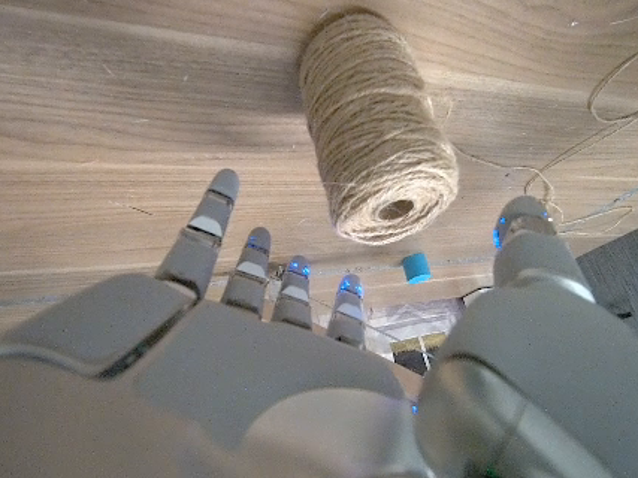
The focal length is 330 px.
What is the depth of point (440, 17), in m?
0.198
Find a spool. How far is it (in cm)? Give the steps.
Location: (378, 121)
Opposite edges: (312, 140), (432, 110)
Size in the image = sqrt((432 - 312)^2 + (140 - 110)^2) = 124 px
True size: about 6.3 cm
Depth = focal length * true size / size in the image = 330 * 6.3 / 124 = 16.8 cm
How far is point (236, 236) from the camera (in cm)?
38.1
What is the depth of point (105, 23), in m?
0.167
